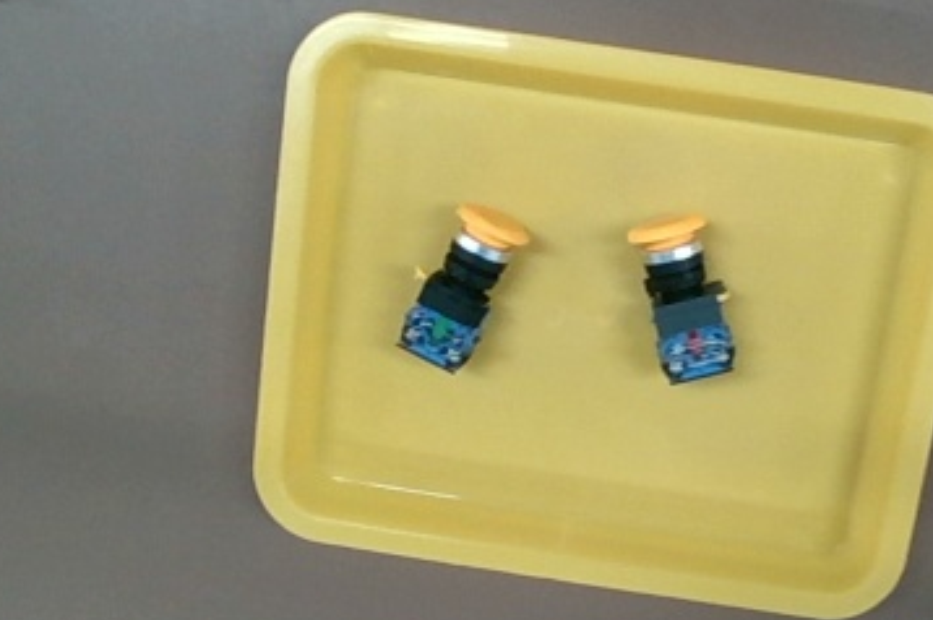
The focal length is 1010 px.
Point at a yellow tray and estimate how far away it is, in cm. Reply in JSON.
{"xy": [616, 483], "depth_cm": 53.2}
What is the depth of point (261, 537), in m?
0.546
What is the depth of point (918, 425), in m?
0.497
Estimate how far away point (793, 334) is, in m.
0.514
